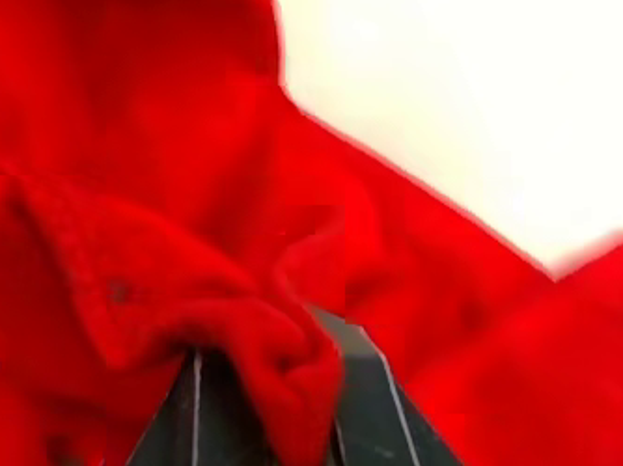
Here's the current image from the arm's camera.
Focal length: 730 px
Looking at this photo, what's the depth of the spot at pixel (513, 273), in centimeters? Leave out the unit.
19.1
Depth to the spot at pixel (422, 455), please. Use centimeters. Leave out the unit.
6.5
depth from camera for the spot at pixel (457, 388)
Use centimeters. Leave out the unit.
17.1
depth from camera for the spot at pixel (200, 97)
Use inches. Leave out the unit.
7.1
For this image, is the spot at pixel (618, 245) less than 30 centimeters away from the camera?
yes
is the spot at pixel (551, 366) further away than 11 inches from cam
no
